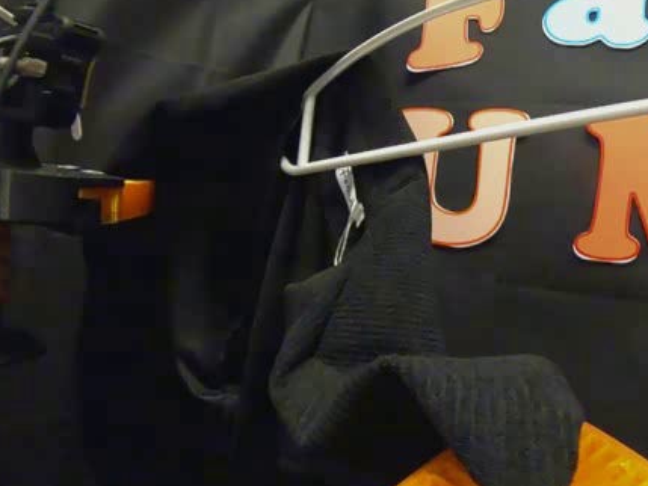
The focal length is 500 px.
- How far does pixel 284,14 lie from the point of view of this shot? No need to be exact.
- ~114 centimeters
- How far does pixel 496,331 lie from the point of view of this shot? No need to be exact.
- ~83 centimeters
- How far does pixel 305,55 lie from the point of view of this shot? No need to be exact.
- ~119 centimeters
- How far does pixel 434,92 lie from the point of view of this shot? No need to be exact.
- ~97 centimeters
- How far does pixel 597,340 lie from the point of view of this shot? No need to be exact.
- ~69 centimeters
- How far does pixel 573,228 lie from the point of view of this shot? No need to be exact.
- ~74 centimeters
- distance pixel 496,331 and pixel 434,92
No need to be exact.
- ~58 centimeters
